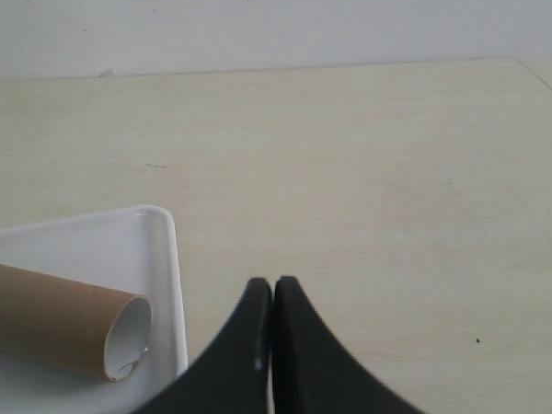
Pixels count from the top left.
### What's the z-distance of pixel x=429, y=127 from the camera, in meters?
0.506 meters

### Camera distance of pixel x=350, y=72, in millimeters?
633 millimeters

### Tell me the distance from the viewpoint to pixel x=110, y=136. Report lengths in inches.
20.4 inches

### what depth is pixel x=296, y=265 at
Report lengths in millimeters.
352 millimeters

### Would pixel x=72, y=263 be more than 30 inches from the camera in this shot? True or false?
false

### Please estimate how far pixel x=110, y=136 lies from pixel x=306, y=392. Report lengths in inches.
19.7 inches

